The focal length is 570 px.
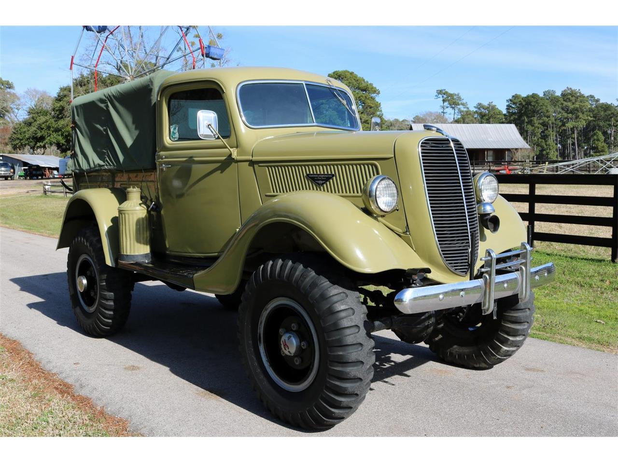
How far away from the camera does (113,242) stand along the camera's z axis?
545cm

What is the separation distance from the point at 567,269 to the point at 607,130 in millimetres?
81020

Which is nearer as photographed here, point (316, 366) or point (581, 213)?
point (316, 366)

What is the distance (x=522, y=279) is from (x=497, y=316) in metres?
0.71

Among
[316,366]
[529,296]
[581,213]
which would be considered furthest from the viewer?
[581,213]

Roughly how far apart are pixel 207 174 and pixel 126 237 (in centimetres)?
110

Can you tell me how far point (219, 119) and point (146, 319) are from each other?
2.78m

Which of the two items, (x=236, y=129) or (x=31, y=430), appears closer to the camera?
(x=31, y=430)

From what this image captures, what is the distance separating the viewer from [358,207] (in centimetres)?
388

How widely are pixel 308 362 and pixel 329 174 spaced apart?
1.31 metres

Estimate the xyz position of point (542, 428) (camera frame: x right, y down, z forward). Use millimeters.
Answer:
(1469, 1235, 3582)

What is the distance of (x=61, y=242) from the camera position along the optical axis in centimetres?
639

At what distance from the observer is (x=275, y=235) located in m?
4.12

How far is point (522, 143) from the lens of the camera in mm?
57031

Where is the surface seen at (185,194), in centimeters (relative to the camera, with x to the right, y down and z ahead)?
(-107, -32, 493)

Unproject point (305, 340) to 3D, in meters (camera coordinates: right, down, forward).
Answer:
(-0.02, 0.70, 3.67)

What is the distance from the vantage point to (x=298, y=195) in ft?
12.5

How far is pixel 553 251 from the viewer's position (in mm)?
9617

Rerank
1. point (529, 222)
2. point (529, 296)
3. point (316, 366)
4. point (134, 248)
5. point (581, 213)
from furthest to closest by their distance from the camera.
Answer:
1. point (581, 213)
2. point (529, 222)
3. point (134, 248)
4. point (529, 296)
5. point (316, 366)

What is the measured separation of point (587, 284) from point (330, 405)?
18.4 ft

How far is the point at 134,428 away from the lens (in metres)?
3.58

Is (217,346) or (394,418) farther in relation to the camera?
(217,346)

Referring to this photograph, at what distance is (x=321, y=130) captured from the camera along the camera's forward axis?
4.85 m
